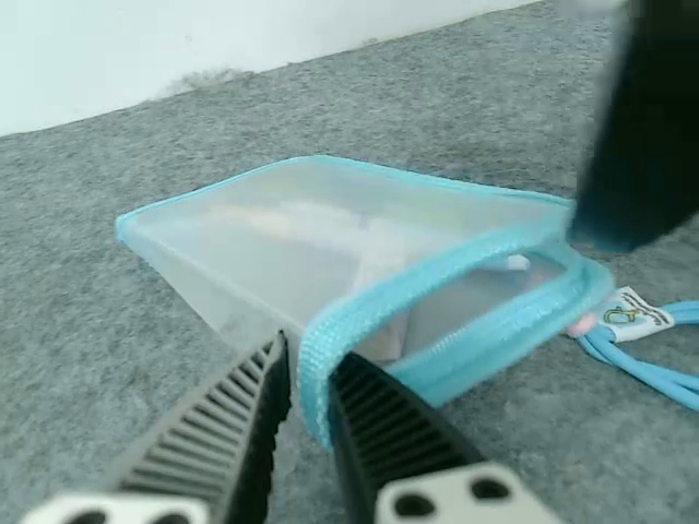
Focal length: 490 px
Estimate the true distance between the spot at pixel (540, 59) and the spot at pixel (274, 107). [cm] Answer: 21.6
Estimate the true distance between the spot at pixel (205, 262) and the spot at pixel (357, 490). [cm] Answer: 14.9
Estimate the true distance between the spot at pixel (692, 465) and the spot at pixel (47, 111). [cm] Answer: 46.2
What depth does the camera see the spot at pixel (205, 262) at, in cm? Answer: 21.1
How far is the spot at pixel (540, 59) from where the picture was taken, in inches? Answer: 15.6
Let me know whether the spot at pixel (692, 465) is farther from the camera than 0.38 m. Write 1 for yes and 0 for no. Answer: 0
